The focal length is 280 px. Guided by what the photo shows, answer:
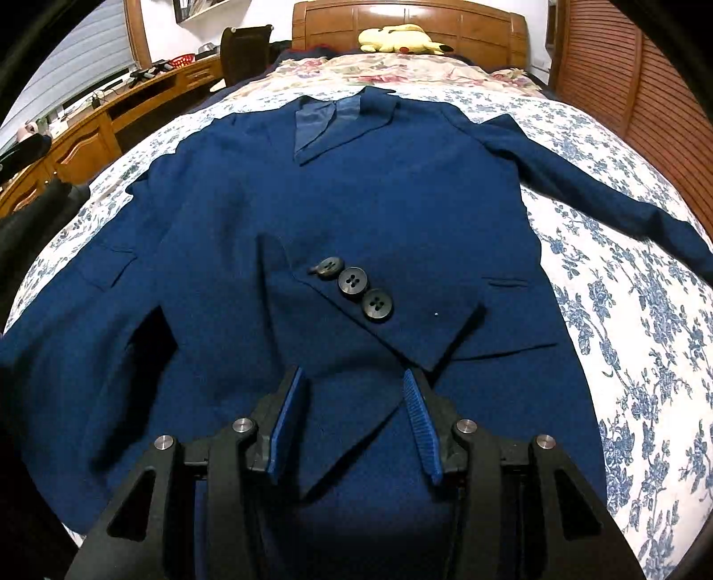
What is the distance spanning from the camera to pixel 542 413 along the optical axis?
9.9 centimetres

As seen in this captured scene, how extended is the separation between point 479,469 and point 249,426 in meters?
0.06

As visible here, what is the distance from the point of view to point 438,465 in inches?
2.41

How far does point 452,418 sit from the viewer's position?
0.253 ft

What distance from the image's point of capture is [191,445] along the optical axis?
0.208 feet

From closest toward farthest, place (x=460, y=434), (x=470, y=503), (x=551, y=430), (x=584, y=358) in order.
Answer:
(x=470, y=503)
(x=460, y=434)
(x=551, y=430)
(x=584, y=358)

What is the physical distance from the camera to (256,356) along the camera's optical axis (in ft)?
0.38

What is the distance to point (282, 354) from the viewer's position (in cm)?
11.9

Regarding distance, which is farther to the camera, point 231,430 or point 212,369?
point 212,369

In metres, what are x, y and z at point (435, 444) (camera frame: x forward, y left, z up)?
(0.068, -0.024, -0.042)

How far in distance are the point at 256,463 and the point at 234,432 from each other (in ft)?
0.04

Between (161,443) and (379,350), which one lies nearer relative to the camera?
(161,443)

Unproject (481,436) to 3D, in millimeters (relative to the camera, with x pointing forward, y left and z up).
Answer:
(64, -36, -39)

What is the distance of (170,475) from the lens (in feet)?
0.15

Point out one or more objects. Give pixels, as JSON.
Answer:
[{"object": "navy blue suit jacket", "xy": [357, 201]}, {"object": "wooden desk", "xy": [112, 116]}, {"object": "blue-flowered white sheet", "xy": [624, 312]}]

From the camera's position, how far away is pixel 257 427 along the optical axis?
0.238 feet
